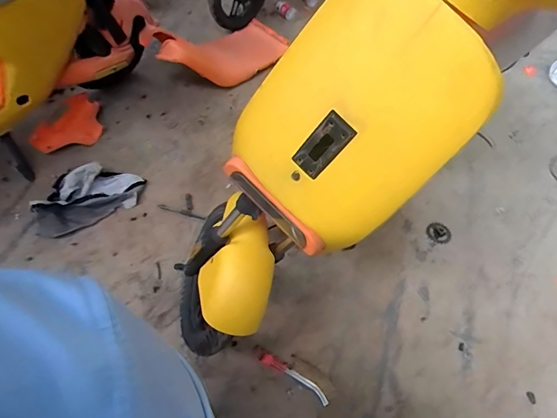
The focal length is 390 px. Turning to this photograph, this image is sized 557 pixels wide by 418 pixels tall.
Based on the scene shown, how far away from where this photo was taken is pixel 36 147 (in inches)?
50.70

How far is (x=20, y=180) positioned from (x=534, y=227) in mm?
1760

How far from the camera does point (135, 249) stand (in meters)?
1.205

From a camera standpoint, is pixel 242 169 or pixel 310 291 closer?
pixel 242 169

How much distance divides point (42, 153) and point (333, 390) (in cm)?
116.2

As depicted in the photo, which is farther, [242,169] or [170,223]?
[170,223]

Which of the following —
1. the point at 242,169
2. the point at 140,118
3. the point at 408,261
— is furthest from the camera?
the point at 140,118

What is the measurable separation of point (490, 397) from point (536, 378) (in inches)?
5.31

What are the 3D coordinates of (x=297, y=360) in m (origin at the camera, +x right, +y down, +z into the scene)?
(0.050, 0.409, 1.049)

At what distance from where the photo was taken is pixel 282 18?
6.788 ft

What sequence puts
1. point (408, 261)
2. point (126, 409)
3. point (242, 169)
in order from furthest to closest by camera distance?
point (408, 261)
point (242, 169)
point (126, 409)

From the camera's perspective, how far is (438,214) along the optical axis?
1.361 meters

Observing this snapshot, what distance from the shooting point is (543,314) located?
3.746 feet

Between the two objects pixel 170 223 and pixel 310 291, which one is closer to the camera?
pixel 310 291

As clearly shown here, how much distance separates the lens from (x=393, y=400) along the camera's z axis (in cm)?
100.2

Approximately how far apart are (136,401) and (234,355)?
92.2 centimetres

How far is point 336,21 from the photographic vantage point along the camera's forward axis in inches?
19.50

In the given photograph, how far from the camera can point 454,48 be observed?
0.470 meters

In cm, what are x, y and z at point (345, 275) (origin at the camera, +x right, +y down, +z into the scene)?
(20.4, 20.4, 118.1)

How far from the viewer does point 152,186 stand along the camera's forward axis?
4.344ft

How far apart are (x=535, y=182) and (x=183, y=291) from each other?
1339mm

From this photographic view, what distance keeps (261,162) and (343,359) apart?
0.664 meters

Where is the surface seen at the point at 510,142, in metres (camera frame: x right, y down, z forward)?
(0.952, -0.272, 1.591)
